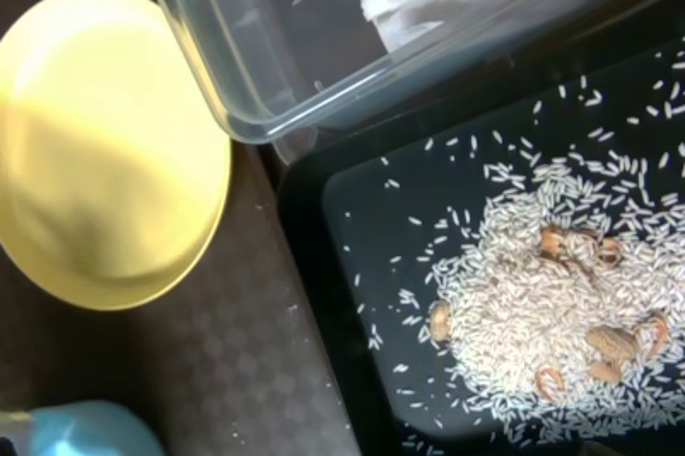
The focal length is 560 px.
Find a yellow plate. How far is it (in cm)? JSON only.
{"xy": [99, 140], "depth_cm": 34.1}
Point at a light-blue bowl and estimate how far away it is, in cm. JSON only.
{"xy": [93, 443], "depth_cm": 32.9}
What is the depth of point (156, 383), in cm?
35.9
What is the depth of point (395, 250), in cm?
29.0
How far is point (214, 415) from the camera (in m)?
0.348
